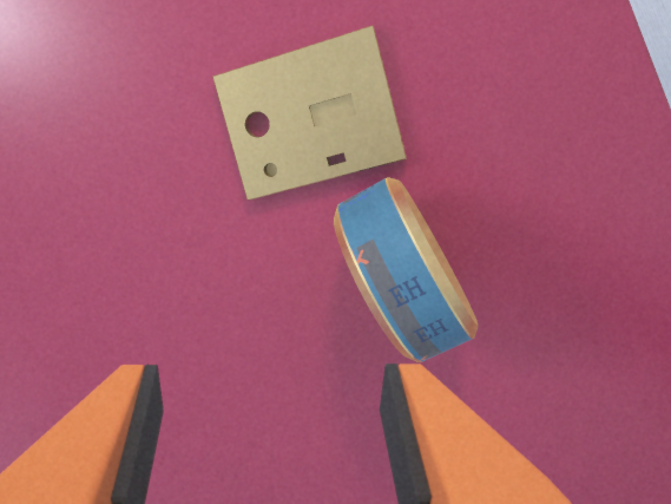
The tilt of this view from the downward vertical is 14°.
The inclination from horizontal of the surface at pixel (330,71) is 0°.
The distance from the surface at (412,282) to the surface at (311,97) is 5 inches.
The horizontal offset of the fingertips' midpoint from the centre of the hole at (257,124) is 3 inches.
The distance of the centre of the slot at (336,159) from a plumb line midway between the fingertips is 1 inch.
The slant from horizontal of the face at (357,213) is 59°.
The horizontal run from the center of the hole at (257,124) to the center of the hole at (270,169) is 1 inch.
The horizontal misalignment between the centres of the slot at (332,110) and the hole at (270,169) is 2 inches.
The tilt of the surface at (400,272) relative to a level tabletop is 12°.
